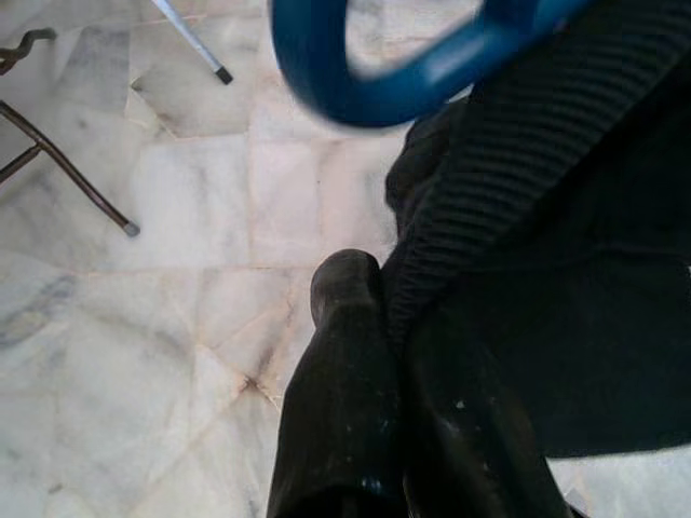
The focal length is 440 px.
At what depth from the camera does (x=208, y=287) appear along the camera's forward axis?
842 mm

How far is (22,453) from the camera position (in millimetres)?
867

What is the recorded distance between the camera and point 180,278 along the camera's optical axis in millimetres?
858

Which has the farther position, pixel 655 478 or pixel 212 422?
pixel 212 422

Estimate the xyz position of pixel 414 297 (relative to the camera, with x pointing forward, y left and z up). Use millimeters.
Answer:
(70, -10, -6)

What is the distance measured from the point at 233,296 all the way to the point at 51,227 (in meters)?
0.471

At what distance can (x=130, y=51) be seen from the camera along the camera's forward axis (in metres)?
1.001

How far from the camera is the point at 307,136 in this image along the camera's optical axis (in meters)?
0.858

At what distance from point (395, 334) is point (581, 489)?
0.730 meters

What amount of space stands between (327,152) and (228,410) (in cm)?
51.2

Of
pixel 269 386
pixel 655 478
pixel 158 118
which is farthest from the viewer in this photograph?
pixel 158 118

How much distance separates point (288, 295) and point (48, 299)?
0.537m

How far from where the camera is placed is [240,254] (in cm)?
84.1

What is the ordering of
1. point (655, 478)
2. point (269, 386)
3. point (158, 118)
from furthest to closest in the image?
1. point (158, 118)
2. point (269, 386)
3. point (655, 478)

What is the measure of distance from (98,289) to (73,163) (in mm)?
304

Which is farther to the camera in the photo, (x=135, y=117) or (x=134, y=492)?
(x=135, y=117)

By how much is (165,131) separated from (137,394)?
21.35 inches

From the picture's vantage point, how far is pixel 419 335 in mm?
64

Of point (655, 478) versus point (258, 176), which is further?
point (258, 176)

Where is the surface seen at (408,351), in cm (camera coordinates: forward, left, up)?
(6.3, -0.9, -1.3)

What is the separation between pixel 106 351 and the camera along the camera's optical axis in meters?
0.865

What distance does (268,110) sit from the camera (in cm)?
88.8

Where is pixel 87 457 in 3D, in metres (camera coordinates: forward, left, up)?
(0.834, 0.499, -0.379)
